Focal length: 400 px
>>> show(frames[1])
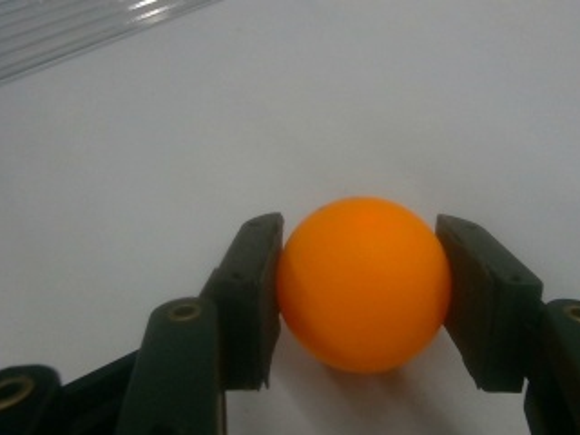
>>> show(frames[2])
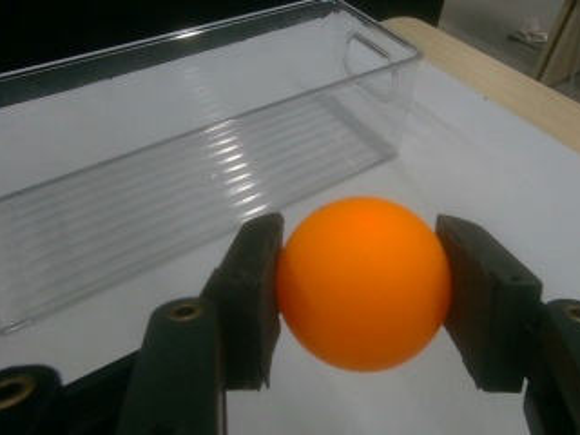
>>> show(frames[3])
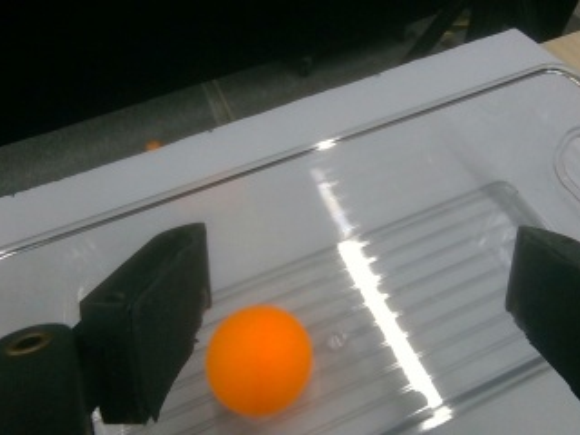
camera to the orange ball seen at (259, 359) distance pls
140 millimeters
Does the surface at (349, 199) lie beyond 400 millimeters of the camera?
No
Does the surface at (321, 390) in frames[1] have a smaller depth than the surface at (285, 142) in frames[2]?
Yes
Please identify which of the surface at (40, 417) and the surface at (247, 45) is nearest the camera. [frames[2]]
The surface at (40, 417)
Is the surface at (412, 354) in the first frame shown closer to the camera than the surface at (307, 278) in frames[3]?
Yes
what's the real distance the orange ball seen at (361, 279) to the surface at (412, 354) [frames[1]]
19 millimeters
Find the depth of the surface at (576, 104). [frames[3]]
242 millimeters
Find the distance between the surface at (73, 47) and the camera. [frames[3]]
1007 millimeters
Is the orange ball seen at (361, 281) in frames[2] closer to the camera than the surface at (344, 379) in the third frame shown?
Yes
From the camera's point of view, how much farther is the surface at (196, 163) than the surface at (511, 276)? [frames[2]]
125 millimeters
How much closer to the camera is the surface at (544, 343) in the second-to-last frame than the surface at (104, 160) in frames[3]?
1160 millimeters
